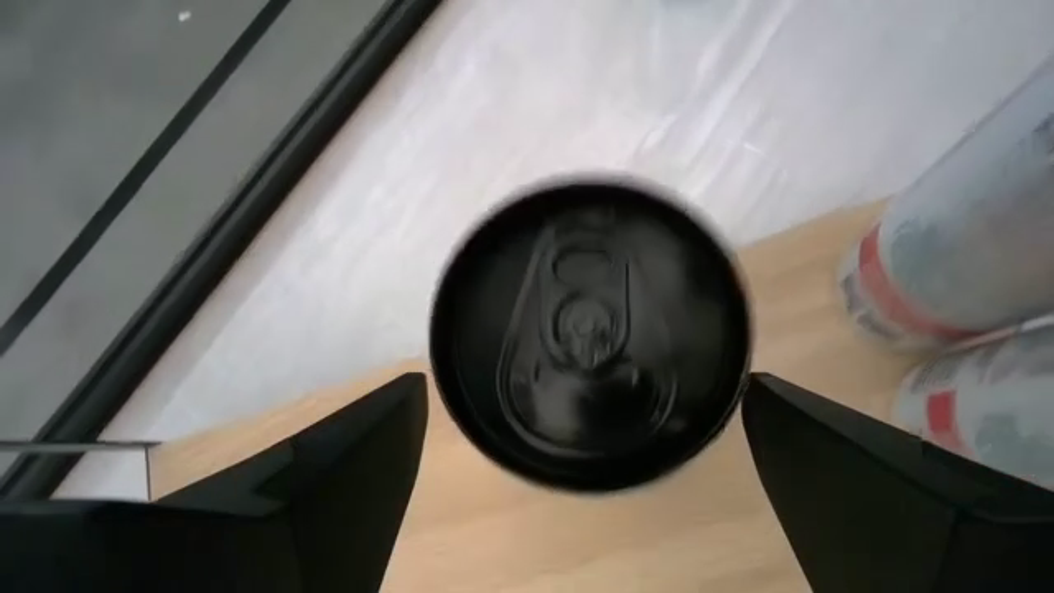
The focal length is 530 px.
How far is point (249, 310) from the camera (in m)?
0.328
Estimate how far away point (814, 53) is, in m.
0.308
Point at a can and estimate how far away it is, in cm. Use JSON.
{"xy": [946, 274], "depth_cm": 15.8}
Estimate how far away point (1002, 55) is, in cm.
28.8
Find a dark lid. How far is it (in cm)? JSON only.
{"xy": [590, 336], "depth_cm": 9.0}
